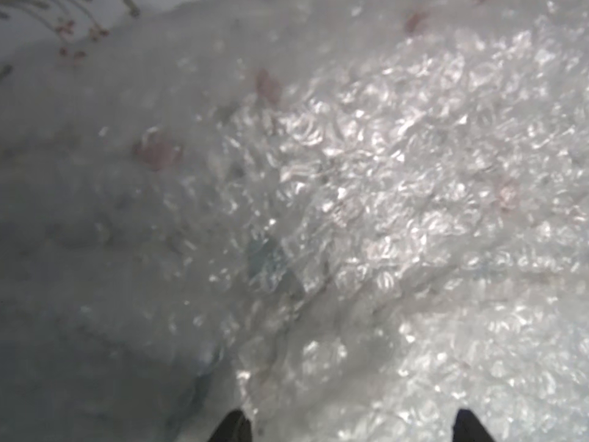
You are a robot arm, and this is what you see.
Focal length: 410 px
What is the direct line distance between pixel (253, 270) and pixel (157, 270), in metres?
Roughly 0.021 metres.
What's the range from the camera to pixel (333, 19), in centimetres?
It's 9.3 centimetres away.
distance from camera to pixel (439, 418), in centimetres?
Looks like 12.7 centimetres.
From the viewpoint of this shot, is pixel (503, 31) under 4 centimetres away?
No
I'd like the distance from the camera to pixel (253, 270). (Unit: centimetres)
10.2 centimetres, roughly.
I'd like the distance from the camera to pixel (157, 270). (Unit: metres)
The depth is 0.096 metres.
